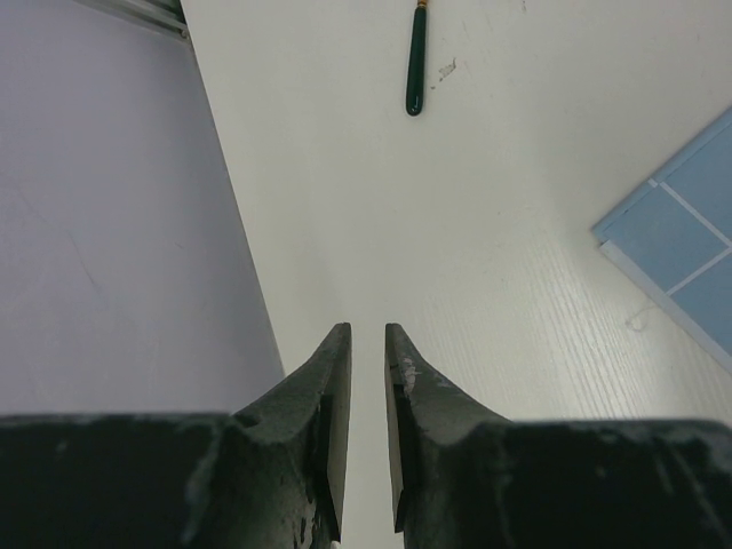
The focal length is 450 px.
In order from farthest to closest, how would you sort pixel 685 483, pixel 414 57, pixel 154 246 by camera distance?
1. pixel 154 246
2. pixel 414 57
3. pixel 685 483

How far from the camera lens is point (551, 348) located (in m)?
0.33

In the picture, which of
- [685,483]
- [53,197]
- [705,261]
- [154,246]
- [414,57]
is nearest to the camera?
[685,483]

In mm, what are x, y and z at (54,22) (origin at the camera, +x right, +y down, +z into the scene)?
(-316, -250, 439)

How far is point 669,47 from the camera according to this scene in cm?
27.1

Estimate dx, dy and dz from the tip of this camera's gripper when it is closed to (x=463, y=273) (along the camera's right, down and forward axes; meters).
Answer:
(0.075, -0.019, 0.209)

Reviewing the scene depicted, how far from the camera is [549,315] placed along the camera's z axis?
0.33m

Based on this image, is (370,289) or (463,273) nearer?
(463,273)

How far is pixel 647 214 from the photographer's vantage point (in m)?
0.29

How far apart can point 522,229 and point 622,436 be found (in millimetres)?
315

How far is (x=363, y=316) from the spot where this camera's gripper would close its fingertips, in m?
0.27

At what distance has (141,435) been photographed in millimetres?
33

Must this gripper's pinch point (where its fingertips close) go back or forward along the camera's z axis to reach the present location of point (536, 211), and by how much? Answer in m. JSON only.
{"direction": "forward", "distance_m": 0.174}

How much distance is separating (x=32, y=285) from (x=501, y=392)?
39.4 centimetres

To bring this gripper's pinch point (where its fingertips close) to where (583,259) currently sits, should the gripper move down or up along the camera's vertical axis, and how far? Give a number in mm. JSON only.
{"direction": "up", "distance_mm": 29}

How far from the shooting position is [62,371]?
36.7 centimetres

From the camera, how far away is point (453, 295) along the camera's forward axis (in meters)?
0.36

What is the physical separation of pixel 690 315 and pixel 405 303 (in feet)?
0.67

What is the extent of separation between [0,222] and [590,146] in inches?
18.04

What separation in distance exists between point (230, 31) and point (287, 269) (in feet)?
0.86

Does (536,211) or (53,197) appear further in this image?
(53,197)

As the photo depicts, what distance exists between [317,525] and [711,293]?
0.981ft

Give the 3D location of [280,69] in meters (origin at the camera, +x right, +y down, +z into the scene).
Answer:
(-0.091, -0.203, 0.440)

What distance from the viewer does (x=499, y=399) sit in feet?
1.16

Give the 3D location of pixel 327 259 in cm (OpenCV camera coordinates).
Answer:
(-4.4, -1.4, 43.2)

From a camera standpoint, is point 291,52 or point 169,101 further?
point 169,101

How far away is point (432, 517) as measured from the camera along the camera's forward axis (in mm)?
56
